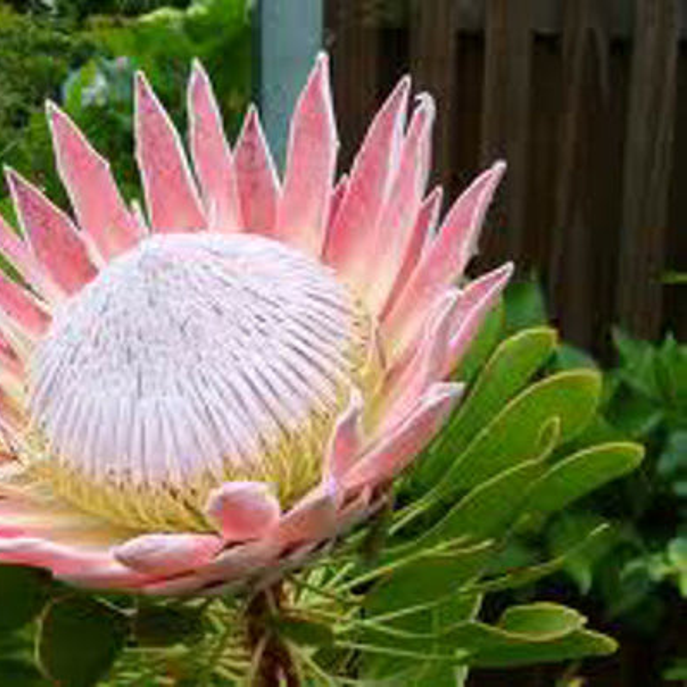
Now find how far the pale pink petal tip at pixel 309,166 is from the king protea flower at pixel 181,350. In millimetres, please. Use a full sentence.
Between the king protea flower at pixel 181,350 and the pale pink petal tip at pixel 309,166, the distance is 82 millimeters.

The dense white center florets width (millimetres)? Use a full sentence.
From the image, the width of the dense white center florets is estimated at 92 millimeters.

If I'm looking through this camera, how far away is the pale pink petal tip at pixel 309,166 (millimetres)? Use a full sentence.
The pale pink petal tip at pixel 309,166 appears at a camera distance of 683 millimeters.

